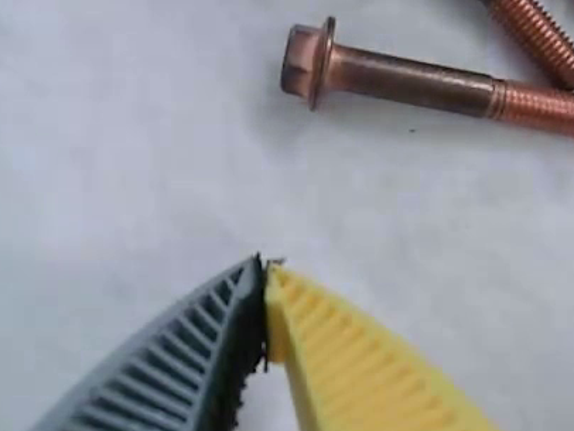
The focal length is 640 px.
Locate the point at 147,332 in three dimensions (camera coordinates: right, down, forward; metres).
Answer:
(-0.023, 0.019, 0.106)

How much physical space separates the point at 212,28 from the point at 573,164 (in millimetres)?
90

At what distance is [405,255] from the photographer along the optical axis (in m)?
0.144

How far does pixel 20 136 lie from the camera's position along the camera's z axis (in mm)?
154

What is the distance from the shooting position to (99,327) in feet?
0.483

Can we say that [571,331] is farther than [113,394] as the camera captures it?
Yes

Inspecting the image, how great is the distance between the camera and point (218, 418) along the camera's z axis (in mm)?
95

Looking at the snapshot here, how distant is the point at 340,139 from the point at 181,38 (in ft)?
0.150

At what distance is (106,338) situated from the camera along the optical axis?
0.147 m

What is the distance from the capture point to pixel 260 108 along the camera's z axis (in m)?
0.150

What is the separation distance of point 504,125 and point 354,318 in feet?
0.211

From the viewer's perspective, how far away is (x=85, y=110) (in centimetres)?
15.3

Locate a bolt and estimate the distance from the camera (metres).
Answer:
(448, 88), 0.136 metres

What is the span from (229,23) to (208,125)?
0.084 feet

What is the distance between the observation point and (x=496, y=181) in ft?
0.473

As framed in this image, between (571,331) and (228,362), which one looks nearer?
(228,362)

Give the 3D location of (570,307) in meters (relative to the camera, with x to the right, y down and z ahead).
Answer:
(0.062, 0.020, 0.140)
